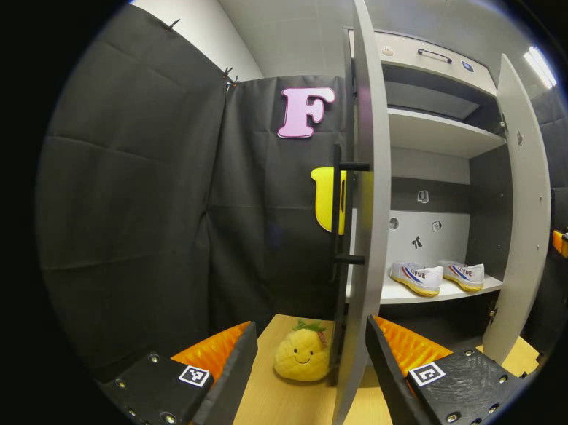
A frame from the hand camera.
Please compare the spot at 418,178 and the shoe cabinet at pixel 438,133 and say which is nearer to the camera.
The shoe cabinet at pixel 438,133

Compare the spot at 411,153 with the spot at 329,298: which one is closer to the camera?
The spot at 411,153

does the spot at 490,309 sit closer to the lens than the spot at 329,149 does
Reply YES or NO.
YES

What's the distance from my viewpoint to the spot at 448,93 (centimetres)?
47.6 centimetres

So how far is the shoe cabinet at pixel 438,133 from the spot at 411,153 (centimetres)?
17.9 centimetres

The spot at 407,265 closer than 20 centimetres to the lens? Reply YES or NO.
NO

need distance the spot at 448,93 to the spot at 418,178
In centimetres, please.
33.9 centimetres

